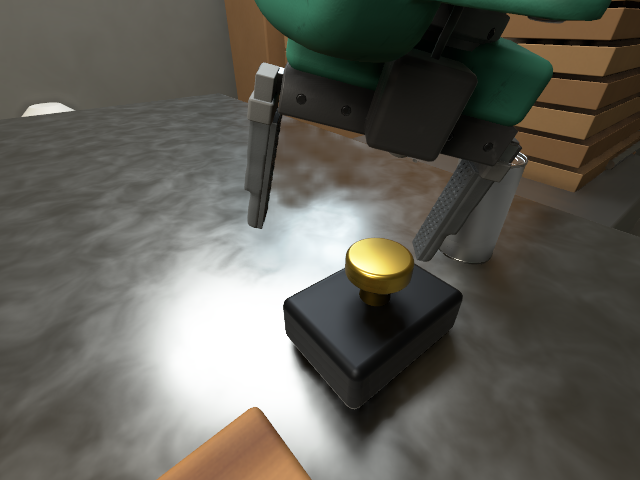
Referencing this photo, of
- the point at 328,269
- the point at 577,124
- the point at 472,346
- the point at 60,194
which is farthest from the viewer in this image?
the point at 577,124

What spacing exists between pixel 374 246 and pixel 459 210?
0.286 ft

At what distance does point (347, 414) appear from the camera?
246 millimetres

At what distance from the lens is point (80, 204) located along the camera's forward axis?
53.5 cm

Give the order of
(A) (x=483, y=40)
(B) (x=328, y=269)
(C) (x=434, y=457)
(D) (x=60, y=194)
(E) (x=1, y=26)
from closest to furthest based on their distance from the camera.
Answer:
(A) (x=483, y=40)
(C) (x=434, y=457)
(B) (x=328, y=269)
(D) (x=60, y=194)
(E) (x=1, y=26)

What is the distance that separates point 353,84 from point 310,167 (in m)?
0.54

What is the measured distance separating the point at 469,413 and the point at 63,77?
275.5 centimetres

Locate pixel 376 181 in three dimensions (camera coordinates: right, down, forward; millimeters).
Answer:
(109, -113, 609)

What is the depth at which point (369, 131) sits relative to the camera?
0.13 m

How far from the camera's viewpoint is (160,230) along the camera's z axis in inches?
18.36

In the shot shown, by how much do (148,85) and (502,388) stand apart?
9.145 ft

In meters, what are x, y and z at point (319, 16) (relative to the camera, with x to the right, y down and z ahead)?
(0.000, -0.052, 0.073)

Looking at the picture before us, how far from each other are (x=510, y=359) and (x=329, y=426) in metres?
0.17

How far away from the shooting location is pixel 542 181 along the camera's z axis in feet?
3.77

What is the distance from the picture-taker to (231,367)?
0.28 metres

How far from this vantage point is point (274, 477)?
0.529ft

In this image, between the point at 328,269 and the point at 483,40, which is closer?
the point at 483,40

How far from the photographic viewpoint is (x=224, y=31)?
96.93 inches

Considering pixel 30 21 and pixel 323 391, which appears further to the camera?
pixel 30 21

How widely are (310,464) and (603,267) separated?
0.42m

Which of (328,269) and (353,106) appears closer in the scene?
(353,106)

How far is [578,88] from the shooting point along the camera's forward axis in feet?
3.22

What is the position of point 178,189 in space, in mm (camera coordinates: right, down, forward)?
(-261, -93, 582)
